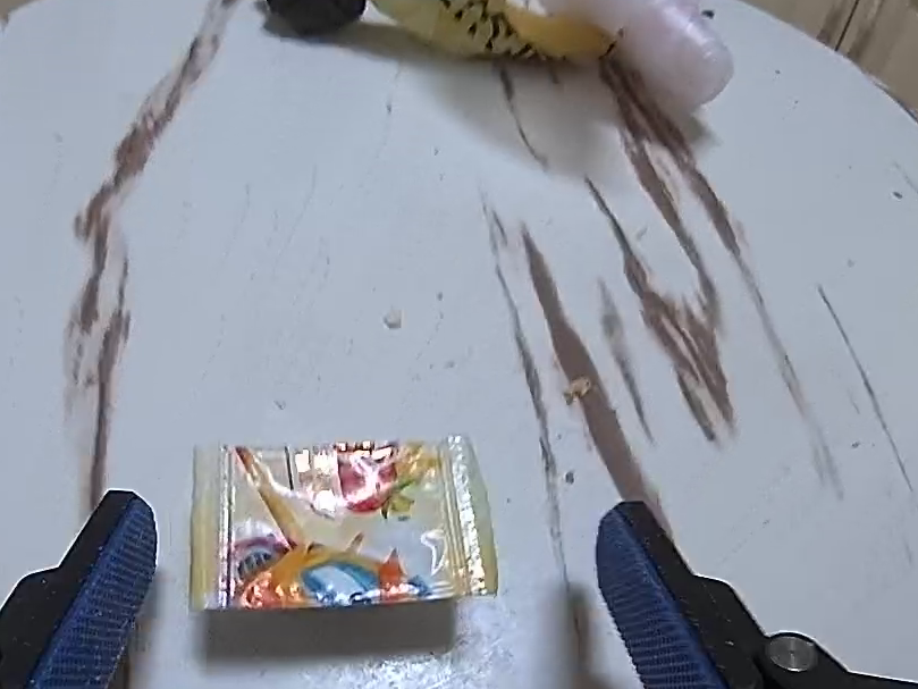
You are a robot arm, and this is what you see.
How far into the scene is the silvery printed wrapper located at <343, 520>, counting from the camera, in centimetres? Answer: Roughly 12.8 cm from the viewpoint.
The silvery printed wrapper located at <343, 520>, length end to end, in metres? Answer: I'd say 0.054 m.
